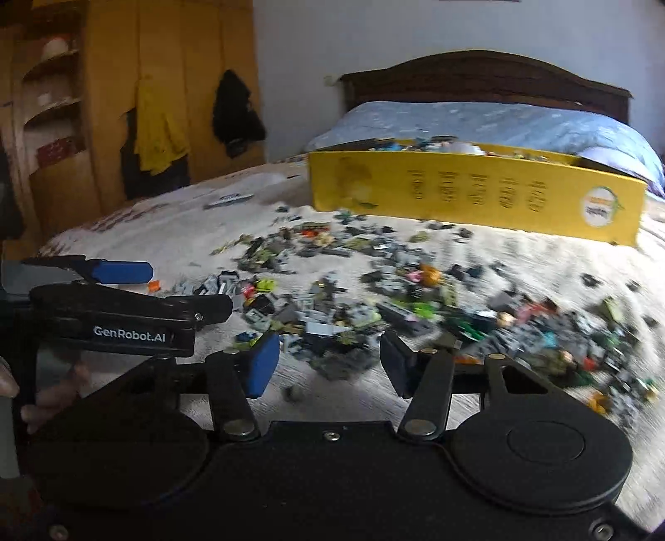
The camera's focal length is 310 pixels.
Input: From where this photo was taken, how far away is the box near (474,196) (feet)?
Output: ~1.2 feet
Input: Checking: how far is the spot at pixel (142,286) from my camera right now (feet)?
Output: ~0.9 feet
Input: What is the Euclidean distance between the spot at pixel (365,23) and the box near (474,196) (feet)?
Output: ~7.5 feet
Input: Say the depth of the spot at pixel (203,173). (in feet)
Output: ~7.6 feet
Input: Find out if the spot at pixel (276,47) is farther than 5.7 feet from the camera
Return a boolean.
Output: true
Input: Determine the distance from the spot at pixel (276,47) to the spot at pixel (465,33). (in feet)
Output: ~5.5 feet
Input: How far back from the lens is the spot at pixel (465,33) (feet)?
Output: ~5.1 feet
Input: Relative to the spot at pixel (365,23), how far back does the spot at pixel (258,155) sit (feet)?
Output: ~2.9 feet
